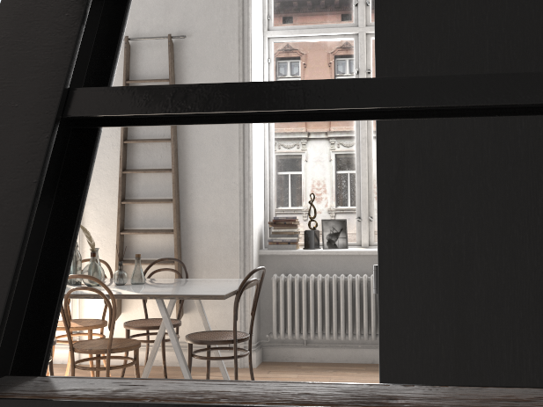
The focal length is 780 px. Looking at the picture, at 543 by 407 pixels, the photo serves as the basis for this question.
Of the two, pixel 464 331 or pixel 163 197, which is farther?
pixel 163 197

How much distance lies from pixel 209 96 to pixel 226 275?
6011 mm

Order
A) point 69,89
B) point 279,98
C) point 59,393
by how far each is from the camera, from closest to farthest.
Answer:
point 59,393
point 279,98
point 69,89

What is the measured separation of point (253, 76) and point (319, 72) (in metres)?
0.70

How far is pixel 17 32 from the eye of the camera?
0.65 meters

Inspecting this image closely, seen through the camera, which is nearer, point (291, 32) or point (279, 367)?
point (279, 367)

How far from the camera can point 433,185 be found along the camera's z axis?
3.79 feet

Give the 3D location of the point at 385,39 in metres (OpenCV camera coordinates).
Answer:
(0.17, -0.25, 1.17)

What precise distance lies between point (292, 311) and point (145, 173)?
171cm

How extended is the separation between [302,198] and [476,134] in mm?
5811

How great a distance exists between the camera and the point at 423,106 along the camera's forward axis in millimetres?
558

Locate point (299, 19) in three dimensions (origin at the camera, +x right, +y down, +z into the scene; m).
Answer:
(0.25, -1.66, 6.97)

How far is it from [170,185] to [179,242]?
19.2 inches

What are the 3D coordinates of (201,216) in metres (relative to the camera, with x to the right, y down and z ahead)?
(-0.58, 0.11, 6.60)

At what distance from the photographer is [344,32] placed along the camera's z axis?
22.5ft

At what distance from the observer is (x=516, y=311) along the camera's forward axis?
1.13 metres

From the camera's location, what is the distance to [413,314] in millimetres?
1161

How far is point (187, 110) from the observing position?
23.2 inches

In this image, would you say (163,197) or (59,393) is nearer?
(59,393)

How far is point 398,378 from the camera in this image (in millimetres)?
1166

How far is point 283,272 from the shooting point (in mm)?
6744

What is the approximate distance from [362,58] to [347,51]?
0.54ft

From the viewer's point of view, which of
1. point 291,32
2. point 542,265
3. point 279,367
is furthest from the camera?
point 291,32
